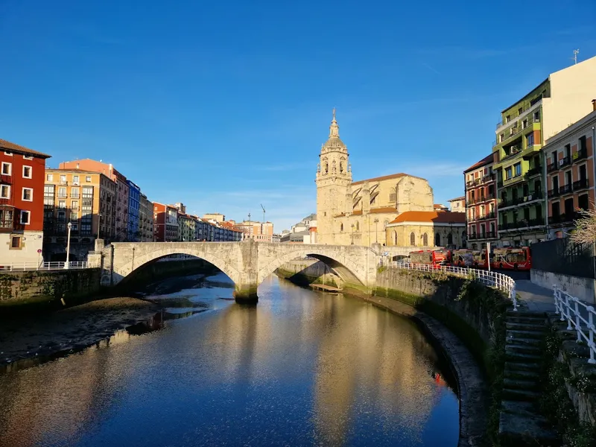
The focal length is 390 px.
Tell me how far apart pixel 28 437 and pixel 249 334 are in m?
16.8

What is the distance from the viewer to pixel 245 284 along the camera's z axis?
4566cm

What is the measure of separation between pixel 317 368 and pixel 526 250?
24906 mm

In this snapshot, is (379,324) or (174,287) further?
(174,287)

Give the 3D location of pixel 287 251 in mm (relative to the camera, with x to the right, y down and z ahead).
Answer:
(-1245, 3458, 48312)

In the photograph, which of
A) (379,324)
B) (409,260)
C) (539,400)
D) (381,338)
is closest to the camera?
(539,400)

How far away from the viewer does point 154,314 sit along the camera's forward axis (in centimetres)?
3706

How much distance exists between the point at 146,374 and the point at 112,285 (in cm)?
2795

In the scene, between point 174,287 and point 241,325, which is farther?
point 174,287

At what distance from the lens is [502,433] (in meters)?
9.07

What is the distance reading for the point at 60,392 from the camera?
1766 centimetres

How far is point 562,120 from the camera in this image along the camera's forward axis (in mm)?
37500

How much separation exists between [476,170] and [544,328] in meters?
44.7

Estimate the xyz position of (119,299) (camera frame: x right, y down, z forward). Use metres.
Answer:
(-19.35, 8.28, 42.34)

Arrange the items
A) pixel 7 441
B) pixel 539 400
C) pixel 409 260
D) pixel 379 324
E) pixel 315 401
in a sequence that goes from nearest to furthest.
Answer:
pixel 539 400 < pixel 7 441 < pixel 315 401 < pixel 379 324 < pixel 409 260

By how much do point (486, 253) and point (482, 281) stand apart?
52.1ft

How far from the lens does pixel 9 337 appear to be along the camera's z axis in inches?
1004

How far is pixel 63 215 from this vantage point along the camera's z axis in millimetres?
60250

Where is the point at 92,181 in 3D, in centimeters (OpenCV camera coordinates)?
(-3270, -671, 6219)

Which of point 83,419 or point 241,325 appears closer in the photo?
point 83,419

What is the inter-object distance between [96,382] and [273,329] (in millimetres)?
14917

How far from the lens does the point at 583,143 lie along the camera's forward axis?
31.8 metres

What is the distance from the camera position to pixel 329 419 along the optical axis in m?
15.7
